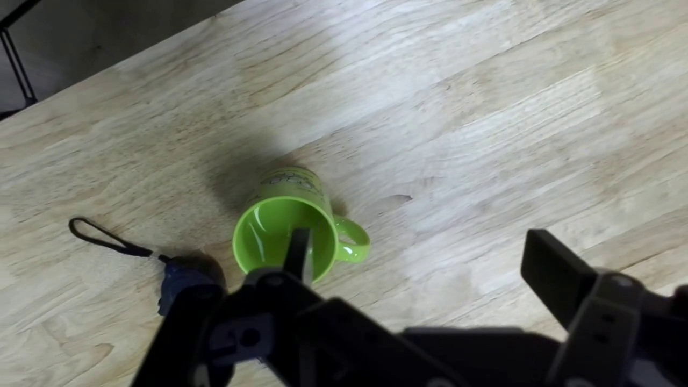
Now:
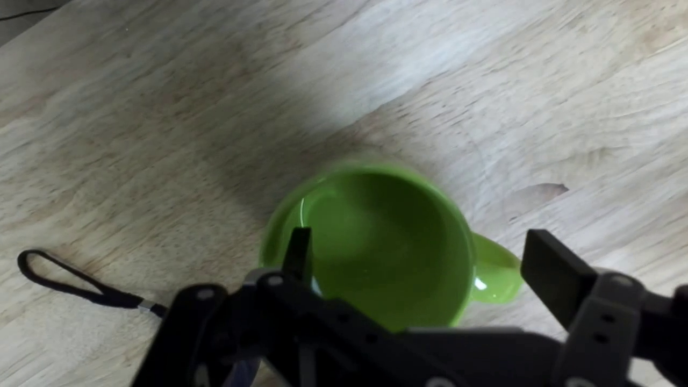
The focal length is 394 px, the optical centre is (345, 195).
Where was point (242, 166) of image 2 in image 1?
[218, 174]
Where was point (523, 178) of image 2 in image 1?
[387, 191]
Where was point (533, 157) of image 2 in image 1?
[393, 179]
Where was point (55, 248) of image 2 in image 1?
[93, 217]
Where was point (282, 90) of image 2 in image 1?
[245, 130]
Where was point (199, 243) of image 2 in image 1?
[188, 218]
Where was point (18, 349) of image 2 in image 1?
[63, 279]
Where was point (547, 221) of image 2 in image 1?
[400, 216]
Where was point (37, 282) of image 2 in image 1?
[80, 238]
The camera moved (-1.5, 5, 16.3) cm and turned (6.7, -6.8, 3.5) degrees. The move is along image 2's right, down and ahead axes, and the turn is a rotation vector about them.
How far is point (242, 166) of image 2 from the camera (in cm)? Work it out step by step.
In image 1: (218, 174)
Lens distortion: small
With the camera's turn undone = (218, 174) rotated by (-6.7, 6.8, -3.5) degrees = (268, 226)
Disparity in y = 226 - 166 = 60 px
Pixels from centre = 226 - 195 = 31 px
Depth = (focal length · move down - pixels from centre · move ahead) / disparity = (394 · 5 - 31 · 16.3) / 60 = (1970 - 505.3) / 60 = 1464.7 / 60 = 24.4 cm
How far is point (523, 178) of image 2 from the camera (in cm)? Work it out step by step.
In image 1: (387, 191)
Lens distortion: small
With the camera's turn undone = (387, 191) rotated by (-6.7, 6.8, -3.5) degrees = (437, 234)
Disparity in x = 437 - 523 = -86 px
Pixels from centre = 437 - 345 = 92 px
Depth = (focal length · move right - pixels from centre · move ahead) / disparity = (394 · (-1.5) - 92 · 16.3) / (-86) = (-591 - 1499.6) / (-86) = -2090.6 / (-86) = 24.3 cm
